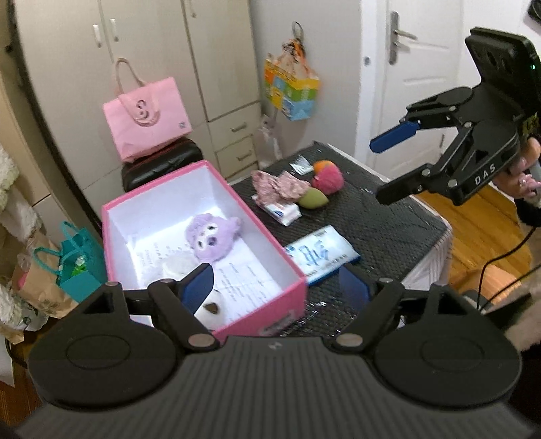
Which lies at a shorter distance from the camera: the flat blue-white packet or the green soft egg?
the flat blue-white packet
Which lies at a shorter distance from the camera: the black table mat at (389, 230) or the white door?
the black table mat
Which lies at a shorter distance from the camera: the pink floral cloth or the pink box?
the pink box
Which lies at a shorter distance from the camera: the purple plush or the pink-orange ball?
the purple plush
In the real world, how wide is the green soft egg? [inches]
1.5 inches
